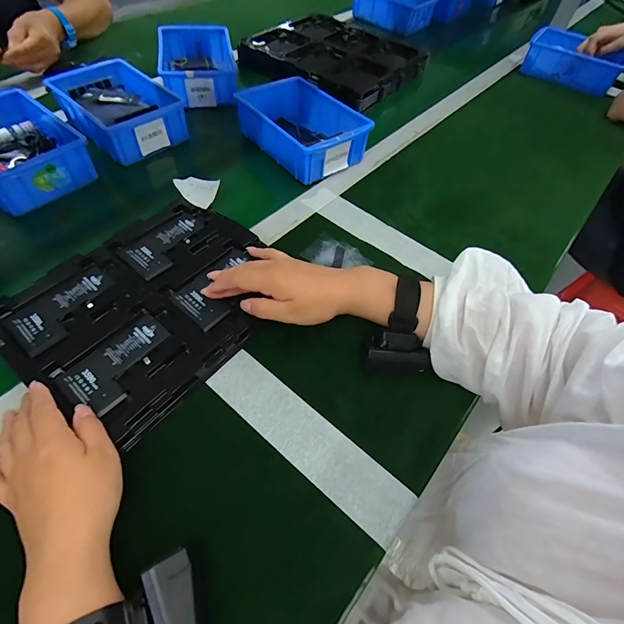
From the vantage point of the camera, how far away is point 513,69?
2.839 ft

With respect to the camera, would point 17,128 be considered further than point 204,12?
No

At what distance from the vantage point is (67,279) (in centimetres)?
38.9

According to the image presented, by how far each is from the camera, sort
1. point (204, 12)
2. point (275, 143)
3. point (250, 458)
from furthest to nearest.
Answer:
1. point (204, 12)
2. point (275, 143)
3. point (250, 458)

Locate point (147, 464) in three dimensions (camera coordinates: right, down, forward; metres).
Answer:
(-0.133, 0.123, 0.284)

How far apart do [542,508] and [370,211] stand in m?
0.399

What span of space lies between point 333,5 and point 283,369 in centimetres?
127.7

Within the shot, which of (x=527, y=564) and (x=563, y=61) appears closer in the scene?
(x=527, y=564)

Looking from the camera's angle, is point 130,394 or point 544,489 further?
point 130,394

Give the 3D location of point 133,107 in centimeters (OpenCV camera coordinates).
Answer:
(-29.3, -33.4, 57.5)

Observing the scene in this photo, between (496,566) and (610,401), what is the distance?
0.136 meters

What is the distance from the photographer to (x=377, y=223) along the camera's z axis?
0.498m

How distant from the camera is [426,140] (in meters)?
0.638

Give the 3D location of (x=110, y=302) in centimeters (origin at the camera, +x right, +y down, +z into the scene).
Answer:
(-21.4, -1.1, 37.4)

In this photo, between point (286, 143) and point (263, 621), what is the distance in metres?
0.527

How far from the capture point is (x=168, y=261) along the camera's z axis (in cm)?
41.1

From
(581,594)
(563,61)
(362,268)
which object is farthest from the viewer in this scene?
(563,61)

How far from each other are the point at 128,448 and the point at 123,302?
158 mm

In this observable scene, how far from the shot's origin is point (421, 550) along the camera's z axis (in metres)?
0.303

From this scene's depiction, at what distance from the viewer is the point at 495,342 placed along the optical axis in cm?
32.3

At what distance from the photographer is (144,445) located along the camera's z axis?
0.961 feet

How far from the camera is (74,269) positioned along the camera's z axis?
396 mm

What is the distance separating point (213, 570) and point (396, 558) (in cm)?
16.2
